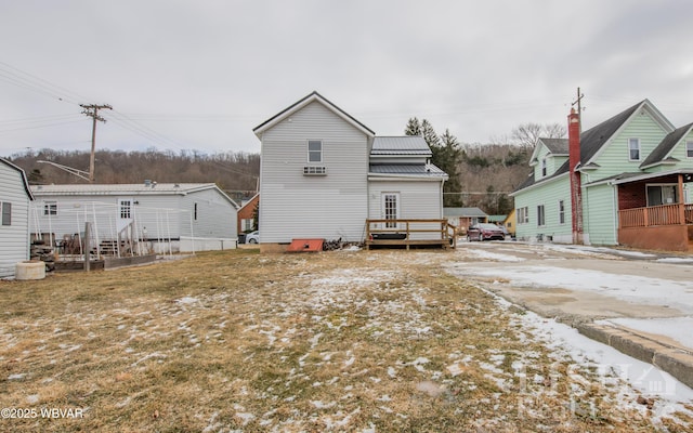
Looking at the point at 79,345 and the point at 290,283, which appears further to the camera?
the point at 290,283

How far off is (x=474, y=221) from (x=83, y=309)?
60.7 metres

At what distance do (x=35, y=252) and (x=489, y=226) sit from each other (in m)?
28.8

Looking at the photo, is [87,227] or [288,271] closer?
[288,271]

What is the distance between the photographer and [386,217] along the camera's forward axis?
1681 cm

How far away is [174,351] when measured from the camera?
3820mm

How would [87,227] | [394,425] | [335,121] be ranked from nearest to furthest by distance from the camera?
1. [394,425]
2. [87,227]
3. [335,121]

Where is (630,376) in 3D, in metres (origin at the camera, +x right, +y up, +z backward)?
(2.22, -1.25, -2.62)

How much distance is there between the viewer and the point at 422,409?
7.96ft

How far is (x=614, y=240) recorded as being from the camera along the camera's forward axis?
17656 millimetres

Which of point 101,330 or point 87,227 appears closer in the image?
point 101,330

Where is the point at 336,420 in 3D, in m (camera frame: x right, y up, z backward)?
(-0.07, -1.44, -2.37)

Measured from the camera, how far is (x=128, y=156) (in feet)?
196

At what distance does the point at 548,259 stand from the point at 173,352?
1221cm

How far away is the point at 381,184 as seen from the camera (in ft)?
55.2

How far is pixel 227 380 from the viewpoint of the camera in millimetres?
3080

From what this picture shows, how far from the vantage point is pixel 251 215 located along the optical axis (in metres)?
49.9

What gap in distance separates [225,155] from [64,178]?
97.4 ft

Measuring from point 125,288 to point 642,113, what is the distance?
2649 cm

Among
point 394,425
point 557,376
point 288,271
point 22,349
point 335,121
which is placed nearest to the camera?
point 394,425

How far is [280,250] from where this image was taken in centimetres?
1589

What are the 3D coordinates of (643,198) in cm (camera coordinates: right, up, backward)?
(1582, 95, -1781)

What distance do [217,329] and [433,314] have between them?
2995 millimetres
